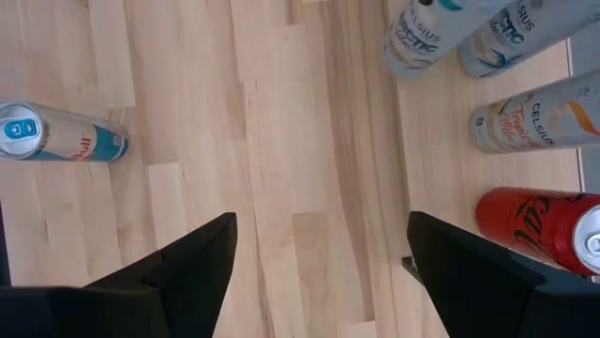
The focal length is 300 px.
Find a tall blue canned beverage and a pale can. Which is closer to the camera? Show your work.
Tall blue canned beverage: at (47, 134), depth: about 26.2 cm
Pale can: at (547, 118), depth: about 23.6 cm
Depths: 23.6 < 26.2
Closer: pale can
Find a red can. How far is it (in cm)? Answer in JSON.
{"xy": [542, 222], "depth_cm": 25.0}
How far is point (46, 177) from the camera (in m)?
0.394
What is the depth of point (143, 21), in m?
0.391
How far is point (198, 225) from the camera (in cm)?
39.5
